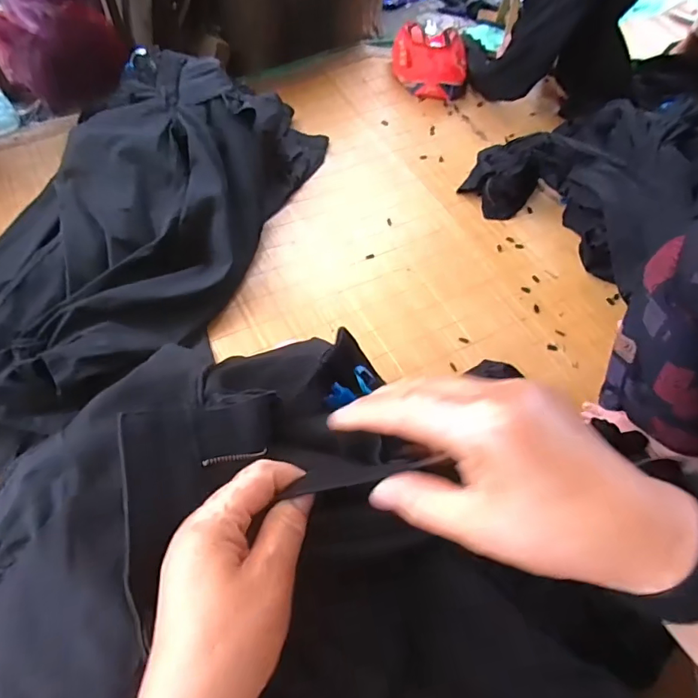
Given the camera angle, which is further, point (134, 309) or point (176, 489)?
point (134, 309)

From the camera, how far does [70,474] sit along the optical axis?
0.304 meters

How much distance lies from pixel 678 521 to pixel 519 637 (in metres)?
0.212

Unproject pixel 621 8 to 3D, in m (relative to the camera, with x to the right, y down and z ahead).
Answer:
(0.707, -0.885, 1.213)

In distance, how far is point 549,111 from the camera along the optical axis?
1545 mm

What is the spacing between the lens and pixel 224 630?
0.666 feet

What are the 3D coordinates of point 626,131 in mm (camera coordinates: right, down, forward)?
(697, -545, 1173)

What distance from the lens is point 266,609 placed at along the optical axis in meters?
0.215

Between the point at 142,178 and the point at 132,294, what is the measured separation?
257 millimetres

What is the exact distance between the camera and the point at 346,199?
3.978ft

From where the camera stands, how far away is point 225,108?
1056 millimetres

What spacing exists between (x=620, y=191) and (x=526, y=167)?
212 mm

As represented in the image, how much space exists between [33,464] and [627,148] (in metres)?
1.386

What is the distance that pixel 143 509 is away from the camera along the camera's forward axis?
0.858 feet

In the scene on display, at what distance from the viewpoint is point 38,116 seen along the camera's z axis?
1.316m

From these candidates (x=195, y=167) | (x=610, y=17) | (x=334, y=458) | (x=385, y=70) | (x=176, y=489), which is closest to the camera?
(x=176, y=489)

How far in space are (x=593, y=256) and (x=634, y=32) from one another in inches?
66.00

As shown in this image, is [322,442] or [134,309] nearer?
[322,442]

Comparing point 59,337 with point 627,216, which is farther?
point 627,216

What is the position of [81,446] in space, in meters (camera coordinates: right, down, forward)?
(-0.179, 0.065, 0.312)

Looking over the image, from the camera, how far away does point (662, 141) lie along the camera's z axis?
111.0cm

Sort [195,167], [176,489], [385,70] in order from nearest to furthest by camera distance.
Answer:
[176,489]
[195,167]
[385,70]

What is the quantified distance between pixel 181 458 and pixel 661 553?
0.245m
